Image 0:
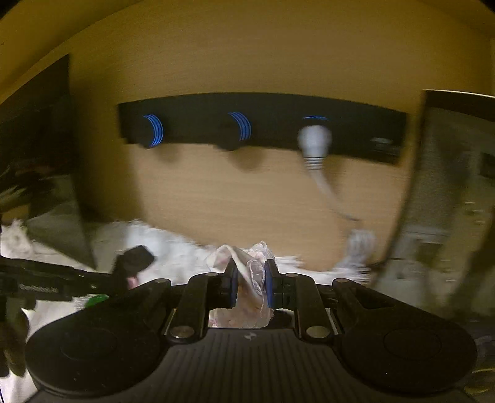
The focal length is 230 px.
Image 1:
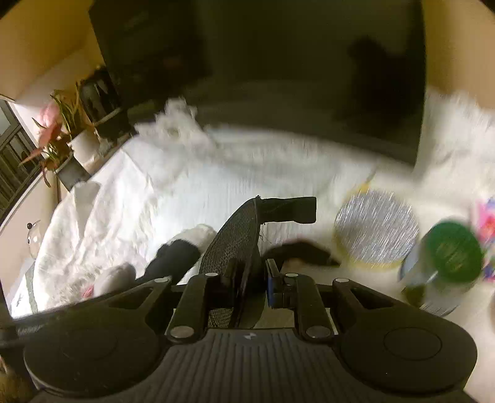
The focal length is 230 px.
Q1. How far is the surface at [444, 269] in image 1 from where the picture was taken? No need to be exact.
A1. 6 inches

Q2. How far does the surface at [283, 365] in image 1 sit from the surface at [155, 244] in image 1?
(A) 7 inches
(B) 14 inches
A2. (B) 14 inches

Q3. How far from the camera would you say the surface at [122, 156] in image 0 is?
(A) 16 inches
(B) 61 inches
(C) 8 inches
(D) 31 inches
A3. (A) 16 inches

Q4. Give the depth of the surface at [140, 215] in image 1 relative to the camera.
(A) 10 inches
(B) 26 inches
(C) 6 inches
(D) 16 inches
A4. (D) 16 inches

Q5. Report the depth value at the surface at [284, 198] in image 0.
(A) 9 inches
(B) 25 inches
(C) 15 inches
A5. (C) 15 inches

